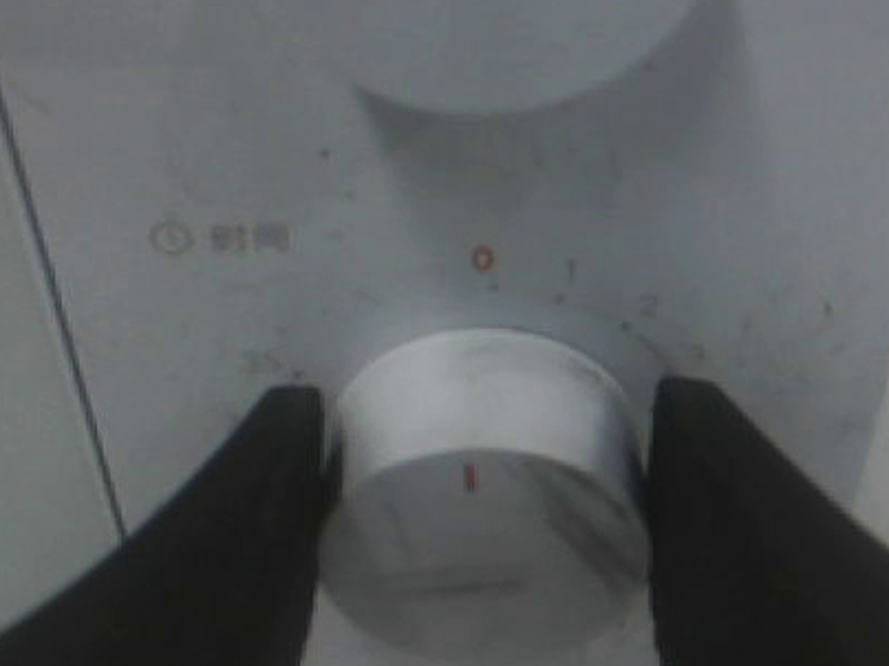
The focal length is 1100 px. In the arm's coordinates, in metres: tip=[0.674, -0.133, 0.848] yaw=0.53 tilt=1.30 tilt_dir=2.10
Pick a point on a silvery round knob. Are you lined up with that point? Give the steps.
Silvery round knob: pixel (475, 497)
Going straight down, the gripper lands at: (482, 462)
Gap right in the picture ≈ 0.000 m
Gap up in the picture ≈ -0.007 m
Picture right, in the arm's axes = (cos(yaw), sin(yaw)) = (cos(0.53), sin(0.53)) = (0.863, 0.506)
Picture up, in the arm's axes = (-sin(yaw), cos(yaw)) = (-0.506, 0.863)
Move = gap right * picture right + gap up * picture up = 0.000 * (0.863, 0.506) + (-0.007) * (-0.506, 0.863) = (0.004, -0.006) m
New position = tip + move = (0.674, -0.133) + (0.004, -0.006) = (0.678, -0.139) m
Distance to move = sqrt(0.004^2 + (-0.006)^2) = 0.007 m
Lined up (within 0.02 m)? 0.007 < 0.02, so yes
